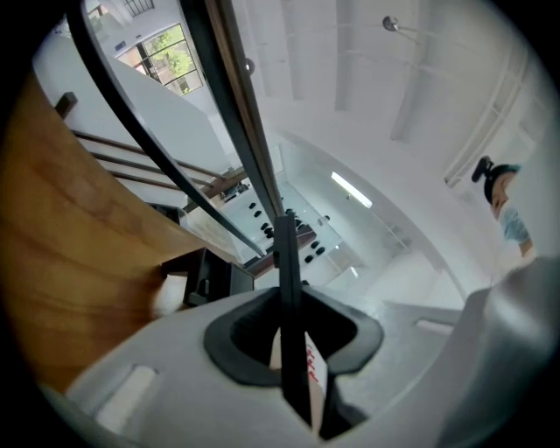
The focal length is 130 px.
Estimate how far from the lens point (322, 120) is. approx. 2.35 m
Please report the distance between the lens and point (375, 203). approx. 1.54 m
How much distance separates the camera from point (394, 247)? approx. 3.03 m
